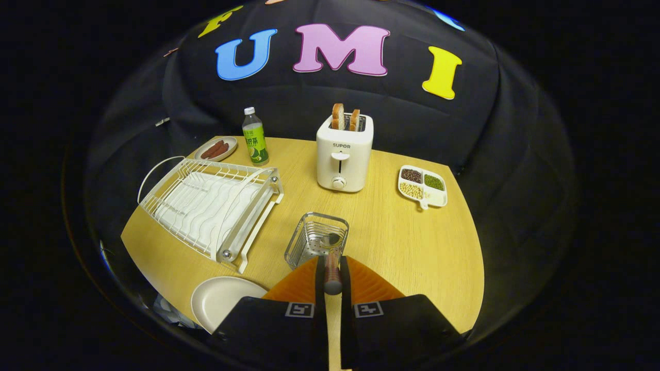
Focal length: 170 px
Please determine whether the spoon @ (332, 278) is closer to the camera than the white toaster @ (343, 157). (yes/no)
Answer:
Yes
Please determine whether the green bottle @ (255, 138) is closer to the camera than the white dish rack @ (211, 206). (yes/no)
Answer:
No
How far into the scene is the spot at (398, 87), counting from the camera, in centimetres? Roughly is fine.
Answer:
47
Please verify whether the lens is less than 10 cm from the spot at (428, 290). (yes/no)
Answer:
No
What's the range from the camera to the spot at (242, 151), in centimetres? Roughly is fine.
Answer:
55
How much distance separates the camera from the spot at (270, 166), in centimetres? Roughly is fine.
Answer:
48
